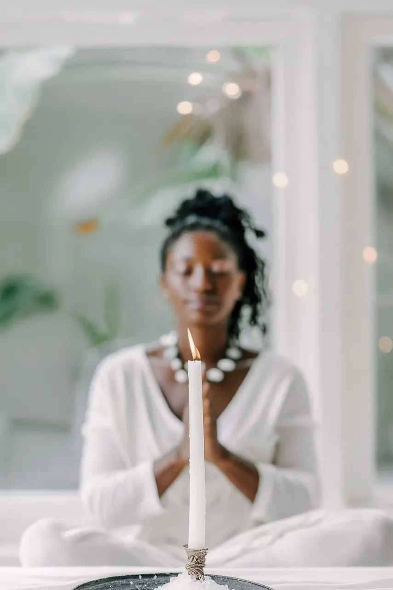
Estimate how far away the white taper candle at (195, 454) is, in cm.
124.6
